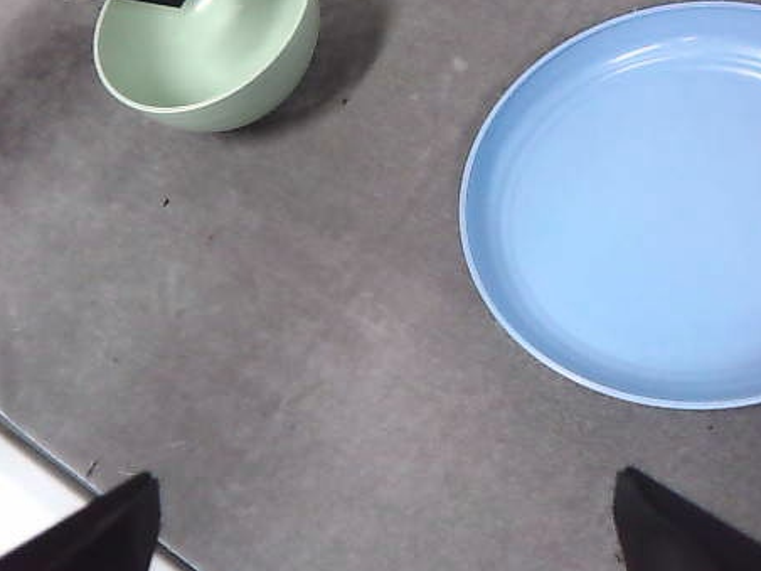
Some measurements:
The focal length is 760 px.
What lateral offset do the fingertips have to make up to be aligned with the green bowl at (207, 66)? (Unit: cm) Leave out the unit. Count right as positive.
-11.3

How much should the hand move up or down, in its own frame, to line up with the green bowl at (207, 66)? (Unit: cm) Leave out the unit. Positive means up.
4.3

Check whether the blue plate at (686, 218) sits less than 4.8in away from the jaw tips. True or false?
false

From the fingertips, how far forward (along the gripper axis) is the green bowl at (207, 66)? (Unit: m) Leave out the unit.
0.397

